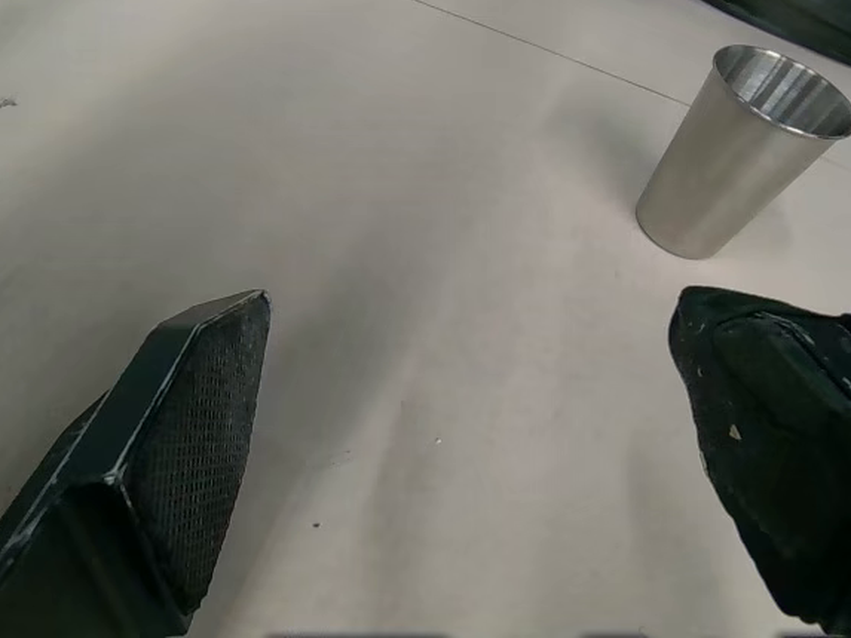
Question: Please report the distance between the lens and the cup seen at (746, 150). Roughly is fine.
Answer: 24 centimetres.

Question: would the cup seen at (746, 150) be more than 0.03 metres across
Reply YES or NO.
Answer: YES.

